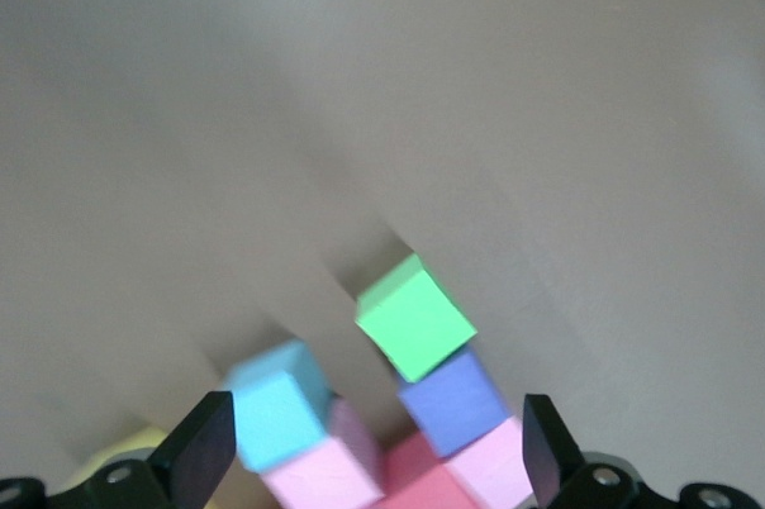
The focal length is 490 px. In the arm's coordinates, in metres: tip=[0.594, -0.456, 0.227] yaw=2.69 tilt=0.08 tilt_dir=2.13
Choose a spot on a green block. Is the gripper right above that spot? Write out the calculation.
Green block: pixel (416, 315)
Spot straight below the gripper: (377, 287)
Offset right in the image ≈ 0.025 m
Offset up in the image ≈ -0.013 m
Image right, in the arm's axes = (cos(yaw), sin(yaw)) = (cos(2.69), sin(2.69)) = (-0.900, 0.436)
Image up, in the arm's axes = (-sin(yaw), cos(yaw)) = (-0.436, -0.900)
Move = offset right × image right + offset up × image up = 0.025 × (-0.900, 0.436) + (-0.013) × (-0.436, -0.900) = (-0.017, 0.023) m
Goal = tip + move = (0.594, -0.456) + (-0.017, 0.023) = (0.577, -0.433) m
Length of the move = √((-0.017)² + 0.023²) = 0.029 m
Lined up (within 0.02 m)? 0.029 ≥ 0.02, so no
